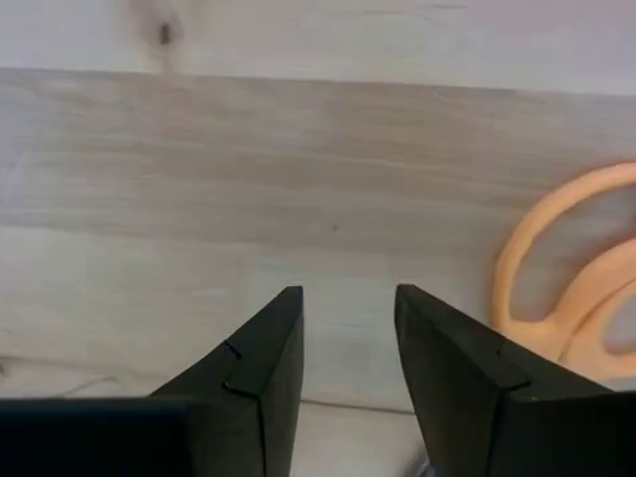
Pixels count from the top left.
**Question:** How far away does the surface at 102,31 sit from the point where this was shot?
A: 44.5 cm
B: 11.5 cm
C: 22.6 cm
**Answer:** B

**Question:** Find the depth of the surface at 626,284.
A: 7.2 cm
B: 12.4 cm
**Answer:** B

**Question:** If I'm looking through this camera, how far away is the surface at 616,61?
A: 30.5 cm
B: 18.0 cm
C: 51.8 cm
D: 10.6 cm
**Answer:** D

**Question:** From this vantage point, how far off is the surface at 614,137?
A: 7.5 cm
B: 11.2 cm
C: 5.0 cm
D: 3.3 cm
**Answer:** B

